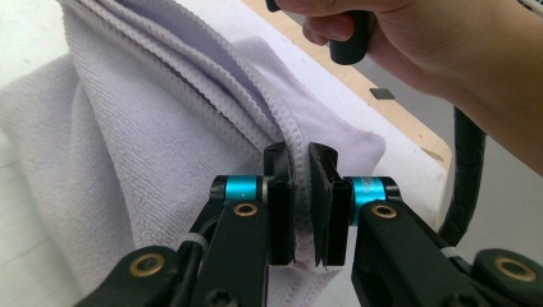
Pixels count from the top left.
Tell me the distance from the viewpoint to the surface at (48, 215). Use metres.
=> approx. 0.126 m
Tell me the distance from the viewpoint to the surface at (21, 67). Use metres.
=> approx. 0.184 m
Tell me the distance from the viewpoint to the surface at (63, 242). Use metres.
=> approx. 0.119 m
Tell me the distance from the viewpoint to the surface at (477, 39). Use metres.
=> approx. 0.125 m
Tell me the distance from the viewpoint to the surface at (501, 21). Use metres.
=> approx. 0.122 m
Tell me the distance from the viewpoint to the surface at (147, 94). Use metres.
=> approx. 0.123 m
